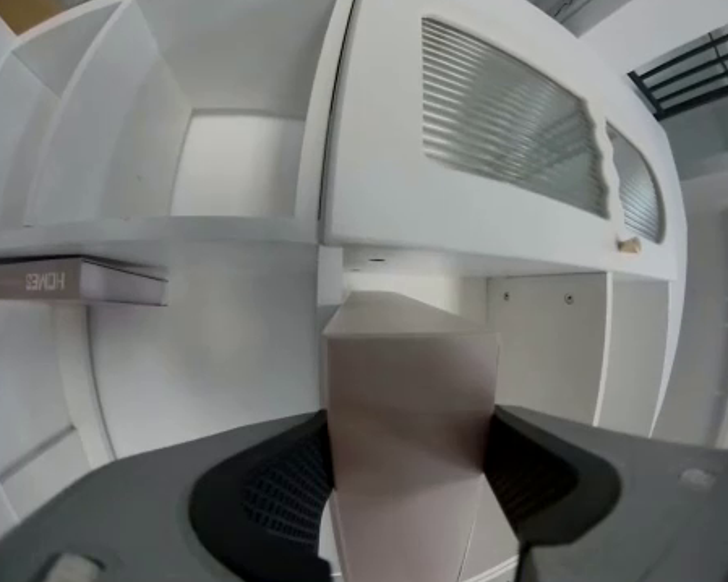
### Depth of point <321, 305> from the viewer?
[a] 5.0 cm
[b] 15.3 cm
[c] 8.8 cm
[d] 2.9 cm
b

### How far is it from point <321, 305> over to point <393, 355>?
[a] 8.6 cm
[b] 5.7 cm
a

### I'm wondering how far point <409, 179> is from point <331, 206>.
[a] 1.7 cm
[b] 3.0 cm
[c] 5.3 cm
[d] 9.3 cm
c

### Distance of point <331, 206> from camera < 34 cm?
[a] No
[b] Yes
b

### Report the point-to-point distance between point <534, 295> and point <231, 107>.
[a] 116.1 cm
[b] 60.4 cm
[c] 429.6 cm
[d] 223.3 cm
b

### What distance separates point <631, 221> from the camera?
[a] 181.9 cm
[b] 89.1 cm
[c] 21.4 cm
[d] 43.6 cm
c

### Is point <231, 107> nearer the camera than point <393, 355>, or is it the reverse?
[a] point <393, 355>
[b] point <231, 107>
a

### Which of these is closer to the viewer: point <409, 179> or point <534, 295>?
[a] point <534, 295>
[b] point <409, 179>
b

